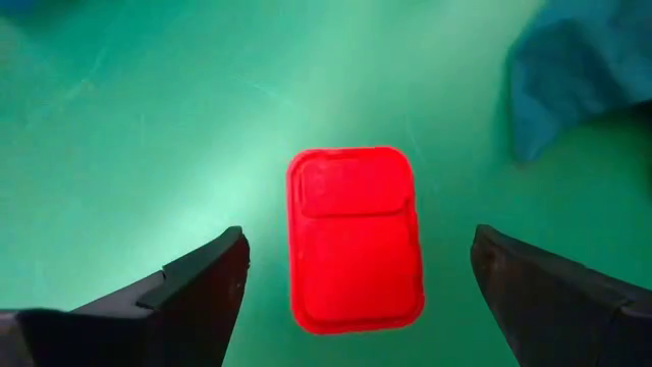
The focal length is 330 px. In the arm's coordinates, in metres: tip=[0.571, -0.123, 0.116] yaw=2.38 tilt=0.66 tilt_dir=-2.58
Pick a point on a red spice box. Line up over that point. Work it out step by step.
Red spice box: at (357, 268)
Spot straight below the gripper: (354, 245)
Gap right in the image ≈ 0.001 m
Gap up in the image ≈ -0.009 m
Image right, in the arm's axes = (cos(yaw), sin(yaw)) = (cos(2.38), sin(2.38)) = (-0.724, 0.690)
Image up, in the arm's axes = (-sin(yaw), cos(yaw)) = (-0.690, -0.724)
Move = gap right · image right + gap up · image up = 0.001 · (-0.724, 0.690) + (-0.009) · (-0.690, -0.724) = (0.005, 0.007) m
New position = tip + move = (0.571, -0.123) + (0.005, 0.007) = (0.576, -0.116) m
Length of the move = √(0.005² + 0.007²) = 0.009 m
Lined up before moving (within 0.02 m)? 0.009 < 0.02, so yes
